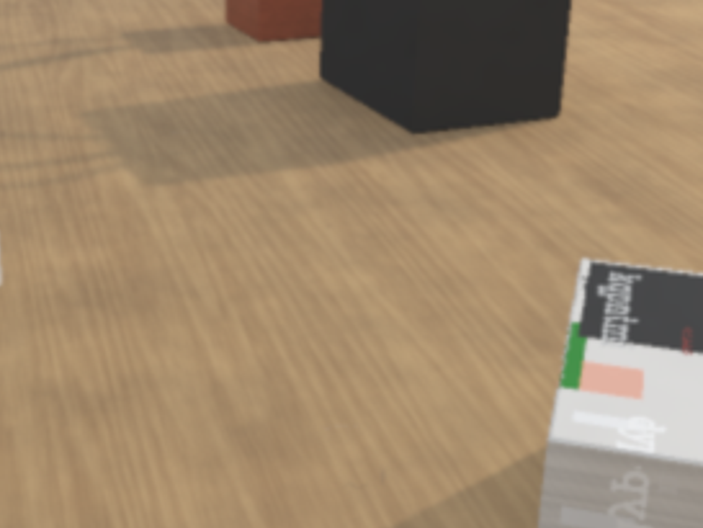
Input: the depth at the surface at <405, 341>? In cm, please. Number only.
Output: 51.1
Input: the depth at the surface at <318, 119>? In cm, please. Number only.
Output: 77.8
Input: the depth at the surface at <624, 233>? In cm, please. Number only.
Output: 62.7
